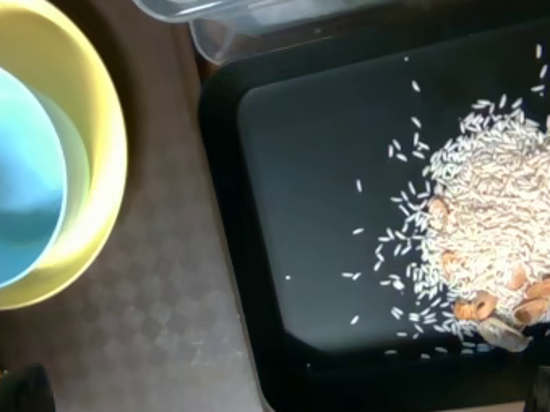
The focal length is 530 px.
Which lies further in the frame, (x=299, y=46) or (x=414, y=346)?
(x=414, y=346)

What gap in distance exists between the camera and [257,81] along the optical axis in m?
0.278

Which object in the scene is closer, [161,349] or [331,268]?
[331,268]

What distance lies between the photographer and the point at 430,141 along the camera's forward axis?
27.4 centimetres

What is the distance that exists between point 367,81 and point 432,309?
127 millimetres

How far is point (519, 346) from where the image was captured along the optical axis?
27.6 cm

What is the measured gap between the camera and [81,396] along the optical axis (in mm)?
328

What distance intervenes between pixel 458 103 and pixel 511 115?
1.08 inches

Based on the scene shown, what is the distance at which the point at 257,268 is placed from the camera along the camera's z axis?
0.290m

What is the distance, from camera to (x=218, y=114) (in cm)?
27.0

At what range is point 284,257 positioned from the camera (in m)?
0.295

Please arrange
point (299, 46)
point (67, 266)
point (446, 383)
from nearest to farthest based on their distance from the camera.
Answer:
point (299, 46), point (446, 383), point (67, 266)

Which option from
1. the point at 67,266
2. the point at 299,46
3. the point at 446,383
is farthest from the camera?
the point at 67,266

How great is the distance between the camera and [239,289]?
0.262 metres

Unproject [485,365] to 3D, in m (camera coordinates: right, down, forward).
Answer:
(0.113, 0.086, 0.278)

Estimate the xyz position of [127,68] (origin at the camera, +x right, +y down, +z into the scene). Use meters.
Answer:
(-0.082, -0.076, 0.296)

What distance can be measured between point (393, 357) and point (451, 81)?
0.152m

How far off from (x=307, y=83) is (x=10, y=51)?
172 mm

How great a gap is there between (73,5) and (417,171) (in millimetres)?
210

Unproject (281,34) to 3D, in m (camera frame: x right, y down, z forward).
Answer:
(0.004, -0.089, 0.276)

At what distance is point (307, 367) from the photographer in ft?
0.984

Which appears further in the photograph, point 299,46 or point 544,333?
point 544,333

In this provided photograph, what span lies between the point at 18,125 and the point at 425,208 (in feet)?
0.765
